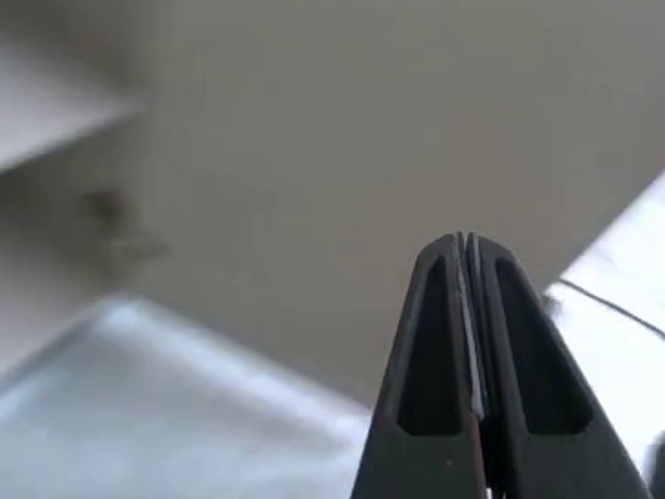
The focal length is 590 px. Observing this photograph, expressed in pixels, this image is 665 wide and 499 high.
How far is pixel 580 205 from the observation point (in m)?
0.380

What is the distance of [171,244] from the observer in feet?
1.956

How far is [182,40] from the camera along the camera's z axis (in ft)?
1.492

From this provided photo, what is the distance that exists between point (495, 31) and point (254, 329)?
39.1 cm

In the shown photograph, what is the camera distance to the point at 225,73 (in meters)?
0.452

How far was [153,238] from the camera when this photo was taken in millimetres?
603

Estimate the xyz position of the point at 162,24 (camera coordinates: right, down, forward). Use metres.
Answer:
(-0.120, -0.160, 0.454)

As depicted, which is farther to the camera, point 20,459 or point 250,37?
point 20,459

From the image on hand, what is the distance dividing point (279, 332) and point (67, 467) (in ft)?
1.099

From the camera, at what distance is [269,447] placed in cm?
81.7

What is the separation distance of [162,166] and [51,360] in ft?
1.286

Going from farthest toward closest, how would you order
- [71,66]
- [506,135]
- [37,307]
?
[37,307], [71,66], [506,135]

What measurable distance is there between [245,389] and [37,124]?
19.35 inches

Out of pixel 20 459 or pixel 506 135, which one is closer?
pixel 506 135

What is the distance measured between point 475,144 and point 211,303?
1.132 feet

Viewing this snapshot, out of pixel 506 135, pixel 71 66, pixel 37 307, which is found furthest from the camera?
pixel 37 307

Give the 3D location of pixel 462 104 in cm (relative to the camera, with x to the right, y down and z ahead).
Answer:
(8.5, -9.4, 38.0)

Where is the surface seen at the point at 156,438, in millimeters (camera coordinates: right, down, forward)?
(-223, 243, 783)

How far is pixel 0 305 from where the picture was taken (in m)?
0.664

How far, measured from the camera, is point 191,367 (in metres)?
0.859

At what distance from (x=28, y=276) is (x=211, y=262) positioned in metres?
0.238

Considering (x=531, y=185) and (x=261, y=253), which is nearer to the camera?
(x=531, y=185)

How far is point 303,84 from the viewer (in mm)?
427
